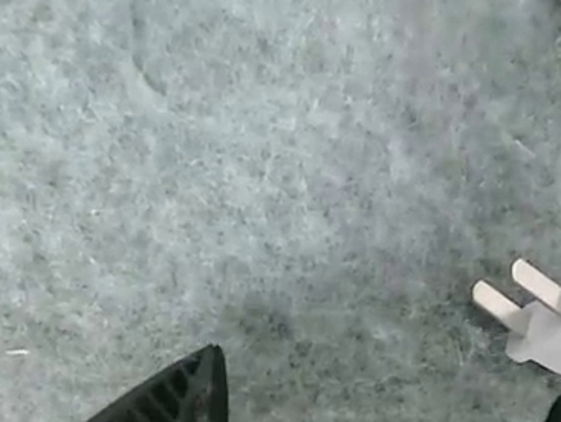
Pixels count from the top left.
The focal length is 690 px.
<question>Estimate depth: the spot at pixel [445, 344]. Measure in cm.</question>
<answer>Roughly 16.5 centimeters from the viewpoint.</answer>
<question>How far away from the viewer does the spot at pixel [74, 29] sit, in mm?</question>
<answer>Around 150 millimeters.</answer>
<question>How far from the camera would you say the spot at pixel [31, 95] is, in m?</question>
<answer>Depth: 0.147 meters.</answer>
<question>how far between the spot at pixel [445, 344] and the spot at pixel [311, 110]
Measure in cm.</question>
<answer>They're about 6.4 centimeters apart.</answer>
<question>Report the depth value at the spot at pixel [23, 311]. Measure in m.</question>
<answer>Estimated at 0.145 meters.</answer>
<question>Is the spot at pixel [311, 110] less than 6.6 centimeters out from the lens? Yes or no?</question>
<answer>No.</answer>
